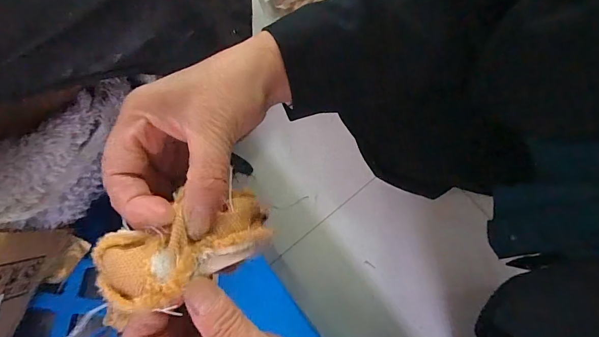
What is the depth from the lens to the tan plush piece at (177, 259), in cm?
18.6
